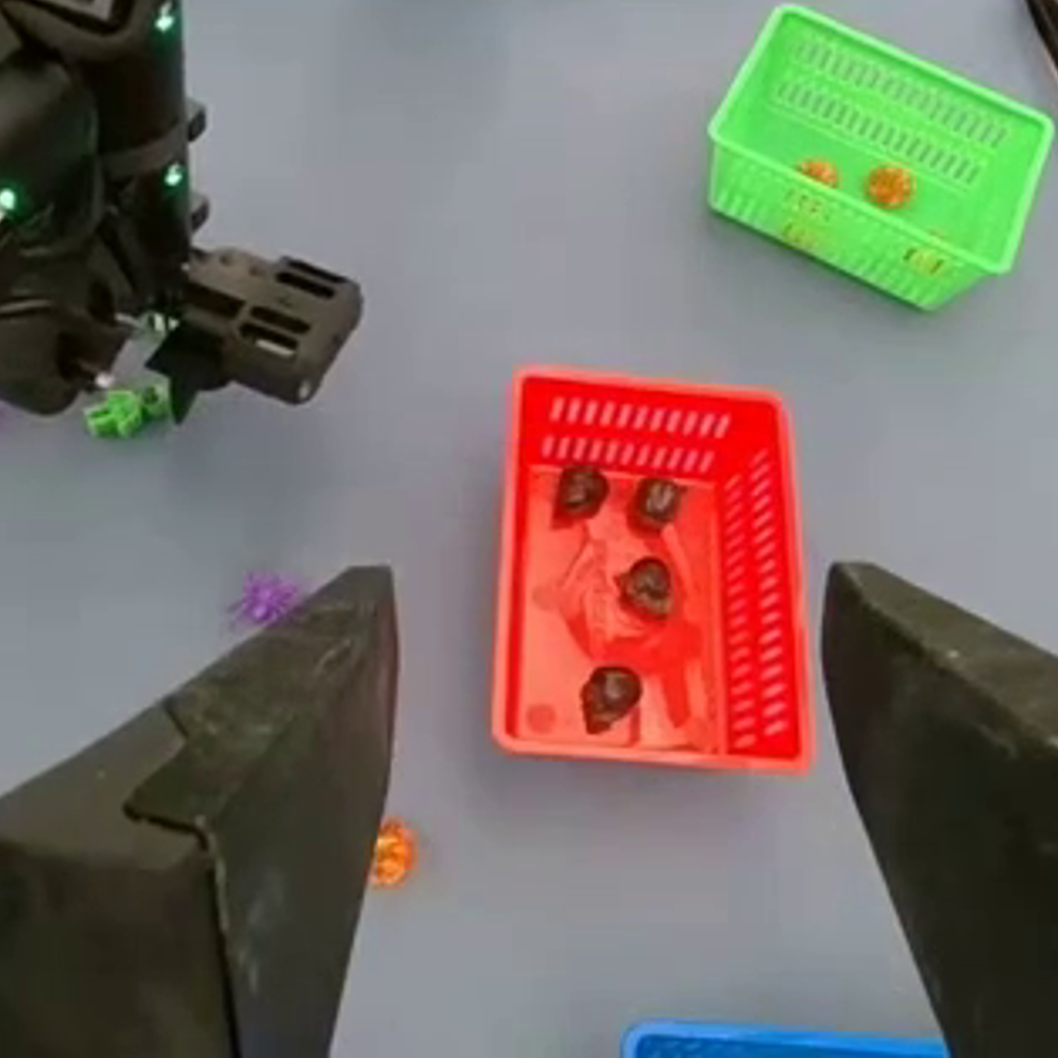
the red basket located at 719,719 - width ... 11.8 centimeters
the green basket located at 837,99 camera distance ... 58.4 centimeters
